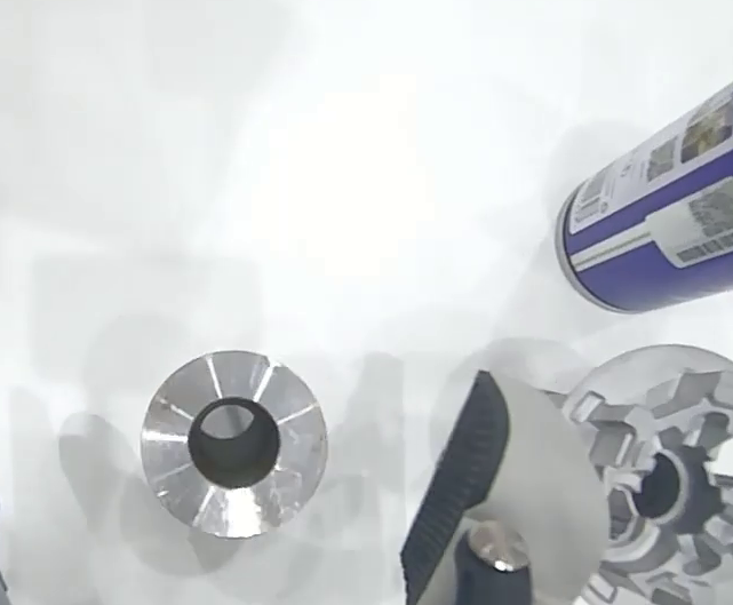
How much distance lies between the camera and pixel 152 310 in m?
0.157

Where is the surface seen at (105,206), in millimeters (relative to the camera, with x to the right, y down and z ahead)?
(-78, -28, 159)

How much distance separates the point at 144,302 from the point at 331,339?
57 millimetres

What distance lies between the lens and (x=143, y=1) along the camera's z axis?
0.566 ft

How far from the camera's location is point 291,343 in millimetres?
165

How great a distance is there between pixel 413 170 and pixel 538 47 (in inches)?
2.39

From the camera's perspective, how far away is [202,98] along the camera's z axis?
0.171 metres

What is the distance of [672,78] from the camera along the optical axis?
0.210 m

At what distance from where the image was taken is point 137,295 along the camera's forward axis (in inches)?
6.15

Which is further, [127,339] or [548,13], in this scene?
[548,13]

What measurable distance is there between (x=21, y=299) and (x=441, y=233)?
0.424 ft

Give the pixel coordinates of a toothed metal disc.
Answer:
(695, 496)

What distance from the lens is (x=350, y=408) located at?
16.6 centimetres

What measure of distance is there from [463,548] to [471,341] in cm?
10.7

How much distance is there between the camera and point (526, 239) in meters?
0.188

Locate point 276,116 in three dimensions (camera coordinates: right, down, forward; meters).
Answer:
(-0.028, -0.056, 0.176)
